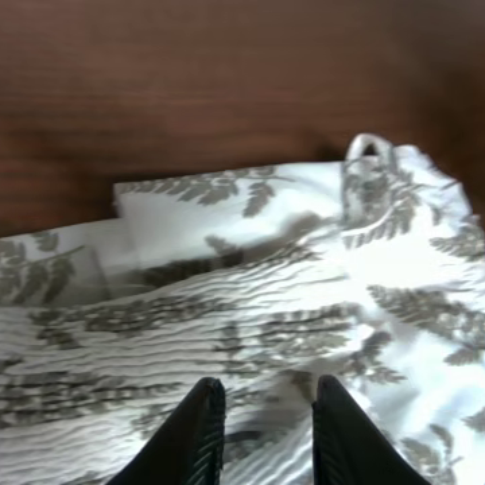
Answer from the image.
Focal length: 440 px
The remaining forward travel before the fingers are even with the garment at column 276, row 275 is 12 cm.
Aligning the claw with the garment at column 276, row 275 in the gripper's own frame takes 1 cm right and 4 cm down.
